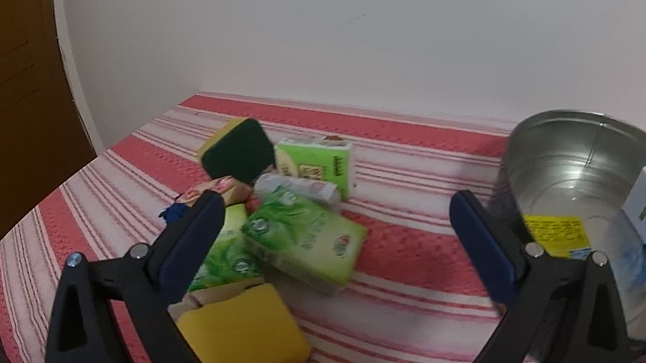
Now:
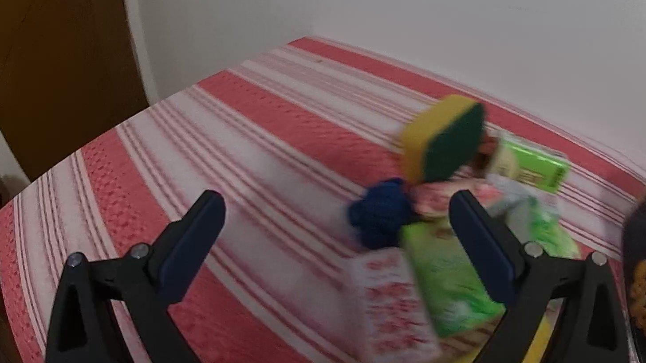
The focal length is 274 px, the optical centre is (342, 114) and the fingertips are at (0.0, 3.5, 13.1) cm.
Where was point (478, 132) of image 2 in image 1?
[265, 142]
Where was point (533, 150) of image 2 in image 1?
[306, 146]
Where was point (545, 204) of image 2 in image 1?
[303, 192]
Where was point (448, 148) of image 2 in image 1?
[225, 160]
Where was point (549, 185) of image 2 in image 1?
[335, 175]
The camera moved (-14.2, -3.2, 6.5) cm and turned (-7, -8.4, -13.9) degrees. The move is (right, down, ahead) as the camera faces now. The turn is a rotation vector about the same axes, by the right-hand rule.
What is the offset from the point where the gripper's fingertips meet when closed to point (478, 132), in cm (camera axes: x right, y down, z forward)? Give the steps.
Same point in image 1: (265, 142)
Lens distortion: too large to triangulate
Depth by eye ≈ 18.4 cm
Right of the camera ≈ 10.0 cm
Down from the camera ≈ 1.3 cm
Offset = (right, down, depth) − fingertips = (10.0, 1.3, 18.4) − (0.0, 3.5, 13.1) = (10.0, -2.2, 5.3) cm
Between the fingers? no
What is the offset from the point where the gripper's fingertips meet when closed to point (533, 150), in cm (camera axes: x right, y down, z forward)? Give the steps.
Same point in image 1: (306, 146)
Lens distortion: too large to triangulate
Depth by eye ≈ 16.5 cm
Right of the camera ≈ 14.1 cm
Down from the camera ≈ 2.6 cm
Offset = (right, down, depth) − fingertips = (14.1, 2.6, 16.5) − (0.0, 3.5, 13.1) = (14.1, -0.9, 3.4) cm
Between the fingers? no
